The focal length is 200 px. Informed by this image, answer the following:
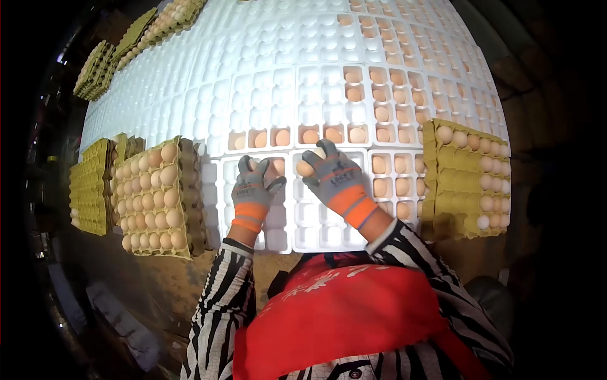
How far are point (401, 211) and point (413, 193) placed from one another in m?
0.059

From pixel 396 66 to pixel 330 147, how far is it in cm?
35.4

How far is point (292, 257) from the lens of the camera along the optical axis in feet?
4.440

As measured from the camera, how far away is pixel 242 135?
46.0 cm

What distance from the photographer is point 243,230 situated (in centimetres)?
34.9

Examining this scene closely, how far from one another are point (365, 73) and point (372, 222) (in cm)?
38.9

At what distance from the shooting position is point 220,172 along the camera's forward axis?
0.454 meters

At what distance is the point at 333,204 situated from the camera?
34.4 centimetres

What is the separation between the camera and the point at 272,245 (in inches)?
19.42

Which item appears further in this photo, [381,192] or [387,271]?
[381,192]

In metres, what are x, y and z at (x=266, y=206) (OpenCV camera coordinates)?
(-0.114, 0.024, 0.385)

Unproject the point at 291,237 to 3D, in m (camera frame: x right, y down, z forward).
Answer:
(-0.074, 0.100, 0.452)

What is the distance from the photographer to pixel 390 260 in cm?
30.7

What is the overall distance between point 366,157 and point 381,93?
8.42 inches

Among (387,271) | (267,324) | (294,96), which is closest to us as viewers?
(267,324)

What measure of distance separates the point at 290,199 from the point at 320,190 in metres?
0.121

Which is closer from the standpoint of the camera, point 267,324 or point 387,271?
point 267,324

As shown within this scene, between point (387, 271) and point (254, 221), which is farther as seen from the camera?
point (254, 221)

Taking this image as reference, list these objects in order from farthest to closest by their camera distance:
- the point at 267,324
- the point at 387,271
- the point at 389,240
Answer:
the point at 389,240 > the point at 387,271 > the point at 267,324

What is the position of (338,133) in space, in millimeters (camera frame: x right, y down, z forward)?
(41, -156, 481)

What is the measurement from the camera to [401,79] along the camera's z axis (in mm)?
461

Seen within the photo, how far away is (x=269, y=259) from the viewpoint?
1.355 metres

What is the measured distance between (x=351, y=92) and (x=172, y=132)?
0.568 m
